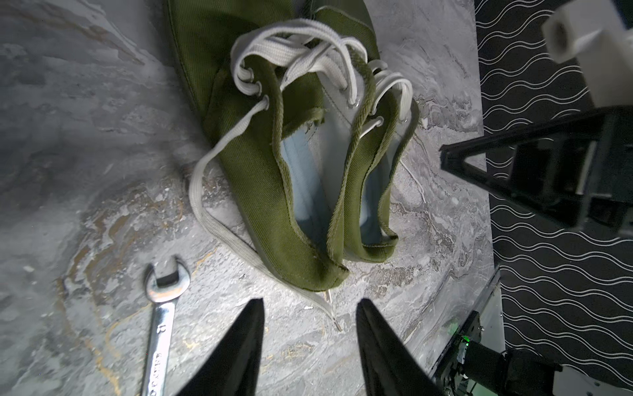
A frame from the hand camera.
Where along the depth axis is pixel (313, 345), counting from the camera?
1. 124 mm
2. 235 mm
2
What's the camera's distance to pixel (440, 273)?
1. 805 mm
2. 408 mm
2
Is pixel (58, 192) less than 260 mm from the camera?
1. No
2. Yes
2
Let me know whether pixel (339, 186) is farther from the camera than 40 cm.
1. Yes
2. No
2
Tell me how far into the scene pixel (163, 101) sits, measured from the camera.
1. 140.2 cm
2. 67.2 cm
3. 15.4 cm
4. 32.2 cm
3
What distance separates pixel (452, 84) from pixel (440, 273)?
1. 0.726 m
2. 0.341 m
2
